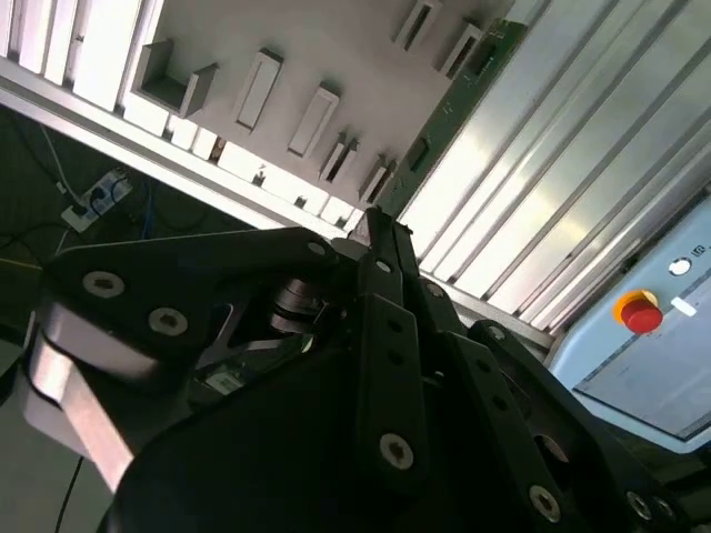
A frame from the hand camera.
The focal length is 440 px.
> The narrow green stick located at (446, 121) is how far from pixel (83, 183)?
136.9 centimeters
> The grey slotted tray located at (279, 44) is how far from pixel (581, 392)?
42.6 centimeters
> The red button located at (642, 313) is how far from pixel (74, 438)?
41.2 centimeters
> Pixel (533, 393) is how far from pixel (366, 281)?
5.0 centimeters
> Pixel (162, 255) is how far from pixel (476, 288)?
36.9 centimeters
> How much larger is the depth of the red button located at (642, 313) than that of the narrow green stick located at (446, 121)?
19.6 centimeters
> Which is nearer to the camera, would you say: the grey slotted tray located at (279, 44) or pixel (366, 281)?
pixel (366, 281)
